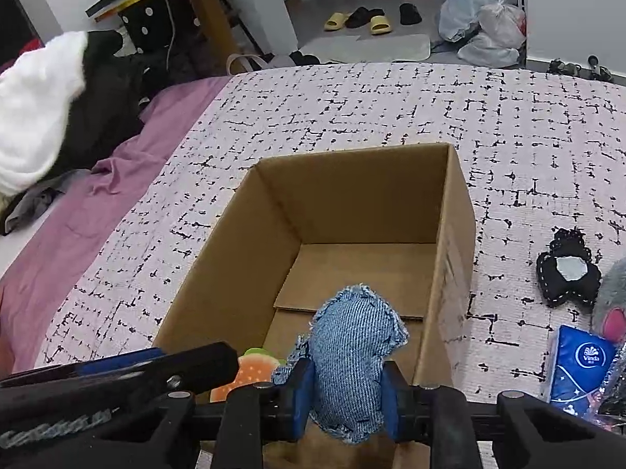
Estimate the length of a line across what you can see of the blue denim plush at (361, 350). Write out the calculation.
Physical size: about 5.0 cm
Opposite edges: (313, 419), (392, 308)
Size in pixels = sqrt((392 - 313)^2 + (419 - 308)^2) = 136 px
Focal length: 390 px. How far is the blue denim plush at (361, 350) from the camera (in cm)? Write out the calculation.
Depth = focal length * physical size / size in pixels = 390 * 5.0 / 136 = 14.3 cm
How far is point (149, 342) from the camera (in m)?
0.311
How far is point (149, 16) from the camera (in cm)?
102.6
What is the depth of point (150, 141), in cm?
57.9
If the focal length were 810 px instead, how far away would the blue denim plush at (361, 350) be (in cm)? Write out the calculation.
Depth = focal length * physical size / size in pixels = 810 * 5.0 / 136 = 29.8 cm
